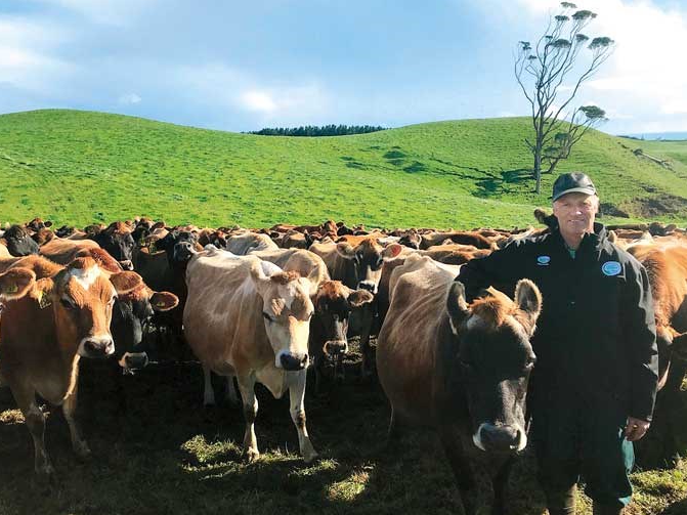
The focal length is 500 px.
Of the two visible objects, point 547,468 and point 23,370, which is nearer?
point 547,468

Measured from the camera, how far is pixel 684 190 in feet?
192

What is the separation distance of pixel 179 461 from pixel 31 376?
2.07 meters

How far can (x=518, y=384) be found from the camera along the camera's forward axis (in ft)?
11.7

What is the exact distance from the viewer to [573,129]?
67.4 metres

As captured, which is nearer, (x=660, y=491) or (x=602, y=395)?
(x=602, y=395)

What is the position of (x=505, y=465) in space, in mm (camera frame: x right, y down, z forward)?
(1505, 1938, 4855)

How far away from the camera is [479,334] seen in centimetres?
358

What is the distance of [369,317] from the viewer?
391 inches

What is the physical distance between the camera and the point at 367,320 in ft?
32.4

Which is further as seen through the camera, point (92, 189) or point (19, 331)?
point (92, 189)

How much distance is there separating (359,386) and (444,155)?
67.0 m

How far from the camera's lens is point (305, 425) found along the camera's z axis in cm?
719

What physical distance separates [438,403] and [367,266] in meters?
7.13

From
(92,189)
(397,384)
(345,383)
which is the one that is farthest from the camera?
(92,189)

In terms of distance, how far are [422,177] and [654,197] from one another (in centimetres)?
2445

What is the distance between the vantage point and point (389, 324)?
6.49m

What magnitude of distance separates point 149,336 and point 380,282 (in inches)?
185

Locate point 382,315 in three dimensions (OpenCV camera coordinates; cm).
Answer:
(80, 121, 1060)

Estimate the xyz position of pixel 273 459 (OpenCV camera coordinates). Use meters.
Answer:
(-0.88, 2.52, 6.38)

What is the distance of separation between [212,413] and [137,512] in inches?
99.9

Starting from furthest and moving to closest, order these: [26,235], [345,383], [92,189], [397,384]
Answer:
[92,189], [26,235], [345,383], [397,384]

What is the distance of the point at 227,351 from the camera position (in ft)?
23.1
